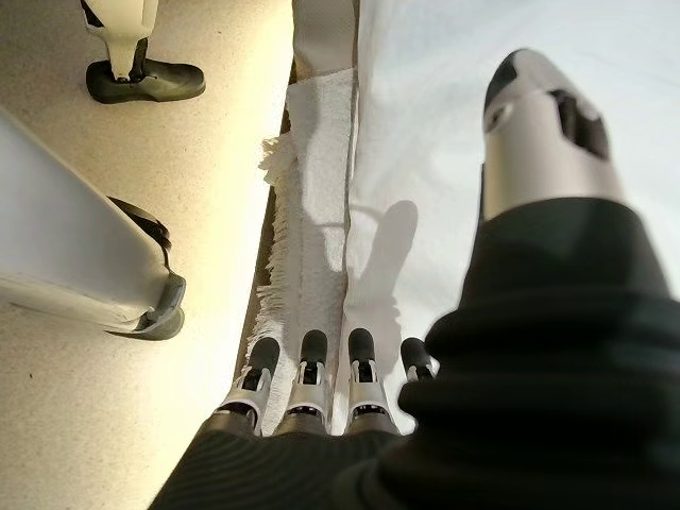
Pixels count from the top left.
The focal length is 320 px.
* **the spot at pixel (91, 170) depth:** 48.0cm.
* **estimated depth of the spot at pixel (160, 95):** 51.7cm.
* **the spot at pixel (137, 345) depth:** 44.7cm.
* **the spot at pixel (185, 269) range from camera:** 48.3cm.
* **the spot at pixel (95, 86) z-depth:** 49.2cm.
